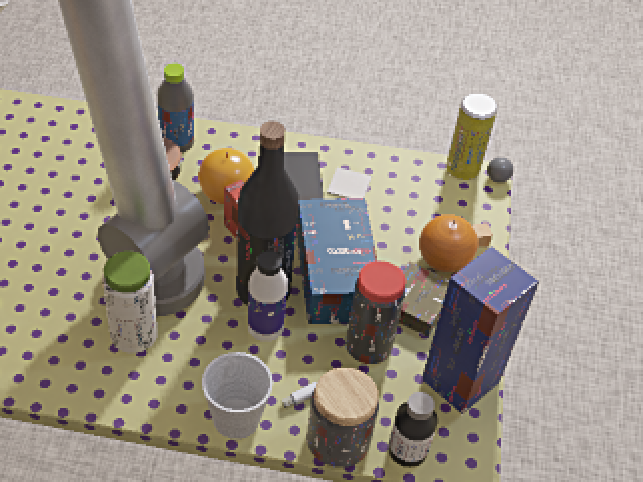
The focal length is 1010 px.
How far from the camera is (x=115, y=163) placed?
3.939 ft

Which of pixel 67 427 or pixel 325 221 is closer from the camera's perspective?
pixel 67 427

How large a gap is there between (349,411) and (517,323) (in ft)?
0.75

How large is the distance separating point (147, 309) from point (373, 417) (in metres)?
0.31

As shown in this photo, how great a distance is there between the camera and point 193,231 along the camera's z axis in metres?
1.31

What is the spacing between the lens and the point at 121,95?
1134 millimetres

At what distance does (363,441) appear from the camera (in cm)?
119.8

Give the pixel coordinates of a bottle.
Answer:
(267, 299)

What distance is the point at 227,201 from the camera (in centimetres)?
142.9

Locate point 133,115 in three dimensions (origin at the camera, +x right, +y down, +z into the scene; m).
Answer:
(-0.217, -0.146, 1.156)

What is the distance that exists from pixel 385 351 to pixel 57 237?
0.50 meters

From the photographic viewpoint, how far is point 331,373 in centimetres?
119.1

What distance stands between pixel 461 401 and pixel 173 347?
14.87 inches

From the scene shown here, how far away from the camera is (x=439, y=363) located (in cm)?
127.6

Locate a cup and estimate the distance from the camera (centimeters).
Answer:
[237, 391], 127.2 centimeters

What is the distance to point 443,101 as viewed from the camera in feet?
8.90

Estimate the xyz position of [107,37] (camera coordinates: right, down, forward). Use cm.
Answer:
(-23.2, -22.2, 108.3)
